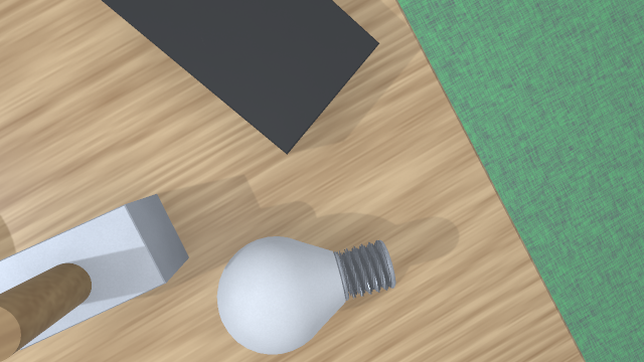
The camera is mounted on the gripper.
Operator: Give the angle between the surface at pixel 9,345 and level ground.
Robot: 0 deg
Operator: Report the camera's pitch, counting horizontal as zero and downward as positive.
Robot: 83 deg
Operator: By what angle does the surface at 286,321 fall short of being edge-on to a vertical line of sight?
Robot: 77 deg
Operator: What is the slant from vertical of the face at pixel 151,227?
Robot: 0 deg
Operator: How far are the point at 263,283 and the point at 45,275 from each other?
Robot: 0.086 m
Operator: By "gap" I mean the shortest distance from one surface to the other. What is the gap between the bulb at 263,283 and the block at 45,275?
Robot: 0.022 m
